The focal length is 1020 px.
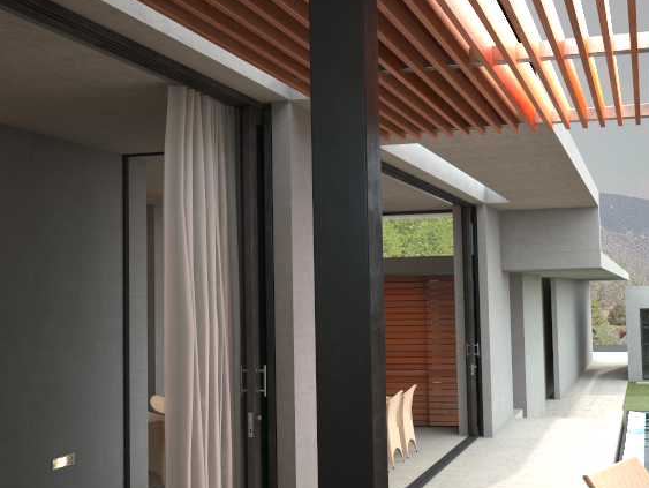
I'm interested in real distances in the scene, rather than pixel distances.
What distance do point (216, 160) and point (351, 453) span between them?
4.37 m

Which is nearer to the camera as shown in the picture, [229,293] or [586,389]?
[229,293]

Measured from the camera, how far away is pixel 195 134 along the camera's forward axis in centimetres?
610

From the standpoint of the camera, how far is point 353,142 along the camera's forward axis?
7.14 feet

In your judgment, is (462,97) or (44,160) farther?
(44,160)

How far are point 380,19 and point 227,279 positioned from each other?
8.82 feet

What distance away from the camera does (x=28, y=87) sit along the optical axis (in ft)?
19.6

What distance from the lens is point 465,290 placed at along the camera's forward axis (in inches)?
573

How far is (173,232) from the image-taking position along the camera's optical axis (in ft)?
19.3

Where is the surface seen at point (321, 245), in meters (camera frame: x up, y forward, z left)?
(0.00, 2.19, 0.01)

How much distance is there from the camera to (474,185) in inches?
530

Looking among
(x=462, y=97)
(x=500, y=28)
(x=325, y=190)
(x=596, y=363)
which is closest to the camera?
(x=325, y=190)

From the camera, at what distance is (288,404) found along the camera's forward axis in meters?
6.43

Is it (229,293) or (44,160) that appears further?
(44,160)

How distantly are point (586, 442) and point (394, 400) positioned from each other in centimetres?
324

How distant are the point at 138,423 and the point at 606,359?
1299 inches

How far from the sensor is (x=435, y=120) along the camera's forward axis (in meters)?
6.31

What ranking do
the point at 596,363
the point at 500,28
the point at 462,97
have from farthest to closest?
the point at 596,363 → the point at 462,97 → the point at 500,28

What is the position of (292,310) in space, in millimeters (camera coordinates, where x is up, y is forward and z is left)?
(-420, 6448, 203)

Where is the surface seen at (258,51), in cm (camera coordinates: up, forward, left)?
(83, 440, 28)

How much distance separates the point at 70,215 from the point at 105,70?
265 centimetres

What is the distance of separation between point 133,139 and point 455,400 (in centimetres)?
1209

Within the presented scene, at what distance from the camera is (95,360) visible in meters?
8.31
